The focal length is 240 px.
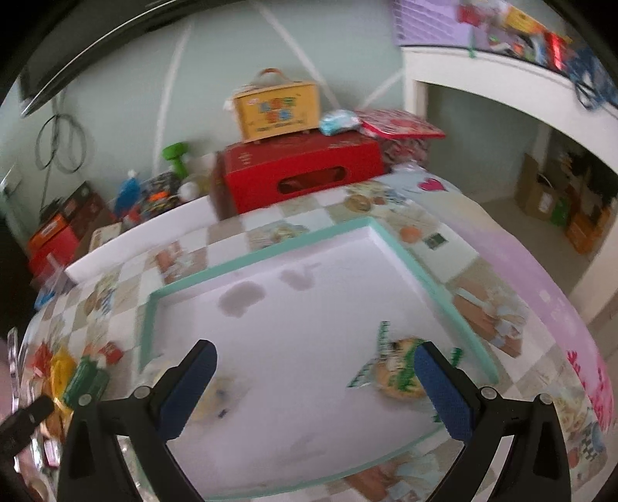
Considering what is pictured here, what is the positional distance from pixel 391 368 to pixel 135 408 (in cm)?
16.3

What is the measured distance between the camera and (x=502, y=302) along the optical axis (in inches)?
7.13

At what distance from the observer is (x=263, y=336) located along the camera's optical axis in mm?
220

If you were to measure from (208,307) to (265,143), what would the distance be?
0.45 metres

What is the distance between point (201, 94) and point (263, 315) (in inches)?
23.85

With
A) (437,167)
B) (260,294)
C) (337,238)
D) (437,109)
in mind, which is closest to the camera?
(260,294)

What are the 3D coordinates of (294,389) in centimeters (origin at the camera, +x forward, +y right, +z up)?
(18.2, -1.6, -9.8)

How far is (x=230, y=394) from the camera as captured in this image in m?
0.18

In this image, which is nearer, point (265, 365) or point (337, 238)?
point (265, 365)

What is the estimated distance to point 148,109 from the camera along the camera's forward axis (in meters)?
0.41

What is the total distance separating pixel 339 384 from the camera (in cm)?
18.0

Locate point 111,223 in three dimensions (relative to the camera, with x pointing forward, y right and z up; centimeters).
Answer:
(45.4, -53.9, 13.1)

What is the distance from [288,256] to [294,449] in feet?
0.67

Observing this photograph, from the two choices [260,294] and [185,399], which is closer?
[185,399]

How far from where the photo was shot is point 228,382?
0.19 metres

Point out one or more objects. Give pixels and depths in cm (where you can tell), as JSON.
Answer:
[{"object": "green-and-white wrapped biscuit", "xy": [394, 371], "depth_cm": 16.0}, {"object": "yellow carry case", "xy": [276, 106], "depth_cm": 46.4}, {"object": "clear-wrapped pastry", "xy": [220, 398]}, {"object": "red box", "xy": [301, 174], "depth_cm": 44.9}]

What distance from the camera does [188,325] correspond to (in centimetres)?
23.8

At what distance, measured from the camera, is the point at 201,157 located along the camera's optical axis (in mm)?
566
